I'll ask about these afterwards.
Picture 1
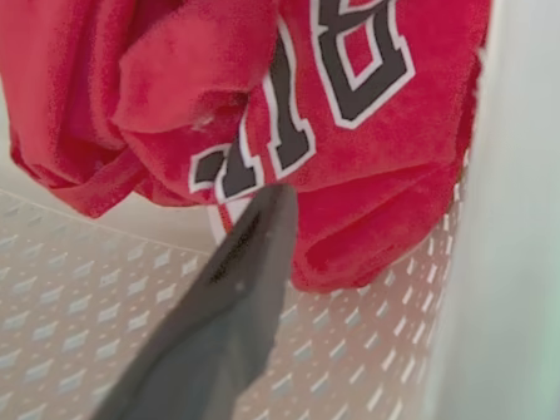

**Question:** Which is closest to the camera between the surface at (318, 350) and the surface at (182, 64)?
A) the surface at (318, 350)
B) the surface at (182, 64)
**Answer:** B) the surface at (182, 64)

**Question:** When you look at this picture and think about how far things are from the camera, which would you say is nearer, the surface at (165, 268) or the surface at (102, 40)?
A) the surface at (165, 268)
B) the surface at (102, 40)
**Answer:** B) the surface at (102, 40)

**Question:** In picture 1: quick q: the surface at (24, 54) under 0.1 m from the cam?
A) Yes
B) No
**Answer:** B) No

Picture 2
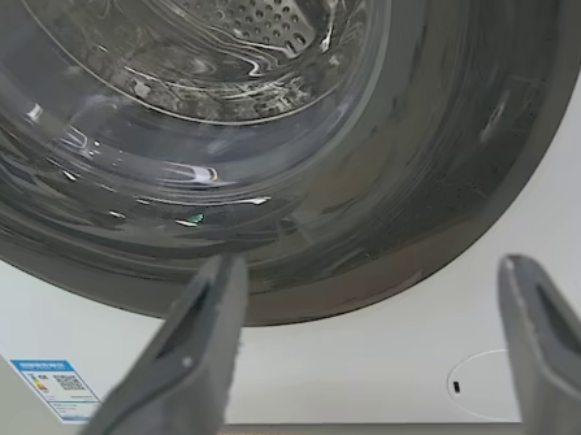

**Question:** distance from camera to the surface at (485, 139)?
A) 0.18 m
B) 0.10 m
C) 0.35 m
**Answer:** C) 0.35 m

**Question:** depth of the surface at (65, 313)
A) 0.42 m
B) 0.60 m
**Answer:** B) 0.60 m

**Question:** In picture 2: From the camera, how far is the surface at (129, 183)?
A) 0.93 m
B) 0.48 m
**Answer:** B) 0.48 m

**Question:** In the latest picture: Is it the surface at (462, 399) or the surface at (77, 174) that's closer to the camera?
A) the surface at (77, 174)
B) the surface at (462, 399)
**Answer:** A) the surface at (77, 174)

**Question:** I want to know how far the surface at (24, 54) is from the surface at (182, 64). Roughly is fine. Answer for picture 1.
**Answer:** 0.04 m

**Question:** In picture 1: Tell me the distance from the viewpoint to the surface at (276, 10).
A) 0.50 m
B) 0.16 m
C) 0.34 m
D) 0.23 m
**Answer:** B) 0.16 m

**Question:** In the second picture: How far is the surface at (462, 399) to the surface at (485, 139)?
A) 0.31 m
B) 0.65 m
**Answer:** A) 0.31 m

